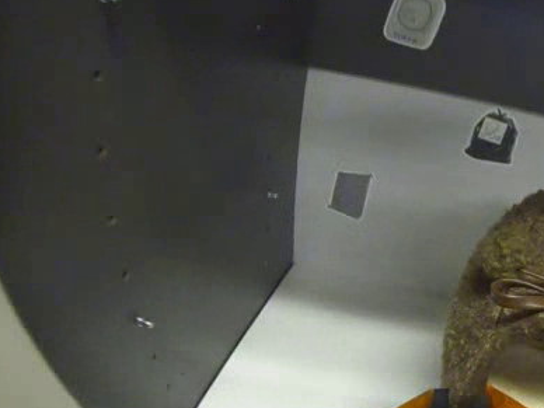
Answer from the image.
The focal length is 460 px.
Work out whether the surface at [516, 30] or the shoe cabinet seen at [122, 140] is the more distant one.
surface at [516, 30]

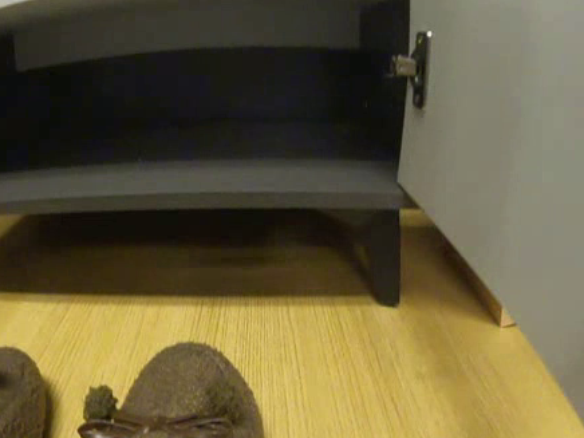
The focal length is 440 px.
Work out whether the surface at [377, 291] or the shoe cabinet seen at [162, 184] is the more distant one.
surface at [377, 291]

